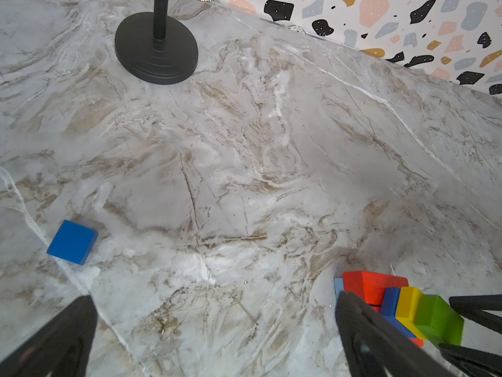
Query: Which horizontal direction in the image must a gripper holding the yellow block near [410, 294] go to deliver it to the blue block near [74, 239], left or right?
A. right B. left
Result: B
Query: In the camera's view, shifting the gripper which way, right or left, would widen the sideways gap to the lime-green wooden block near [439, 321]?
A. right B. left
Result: B
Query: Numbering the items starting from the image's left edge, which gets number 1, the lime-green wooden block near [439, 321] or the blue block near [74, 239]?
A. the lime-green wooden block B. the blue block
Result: B
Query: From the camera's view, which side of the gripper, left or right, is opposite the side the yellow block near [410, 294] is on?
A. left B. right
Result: A
